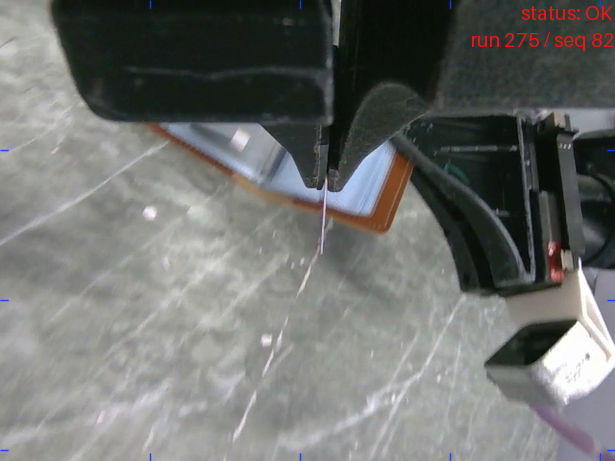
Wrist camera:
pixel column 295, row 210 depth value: 29.8 centimetres.
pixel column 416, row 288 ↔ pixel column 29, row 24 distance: 33.5 centimetres.
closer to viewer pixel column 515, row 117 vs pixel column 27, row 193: Pixel column 27, row 193.
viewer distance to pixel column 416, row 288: 38.3 centimetres.
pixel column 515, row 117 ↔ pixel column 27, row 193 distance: 26.2 centimetres.
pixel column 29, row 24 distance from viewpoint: 20.1 centimetres.
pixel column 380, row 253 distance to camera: 35.3 centimetres.
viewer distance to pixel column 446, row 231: 26.3 centimetres.
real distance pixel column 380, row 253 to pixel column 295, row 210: 9.4 centimetres.
